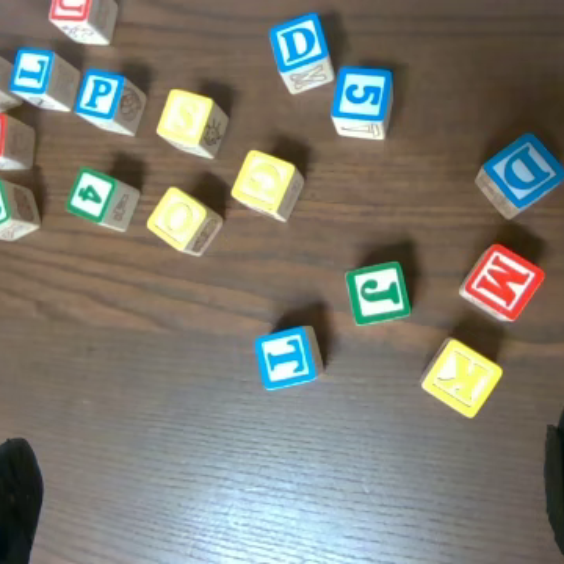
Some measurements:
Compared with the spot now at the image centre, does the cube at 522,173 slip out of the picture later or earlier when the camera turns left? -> Earlier
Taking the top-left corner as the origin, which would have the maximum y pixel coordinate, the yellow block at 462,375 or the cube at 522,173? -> The yellow block
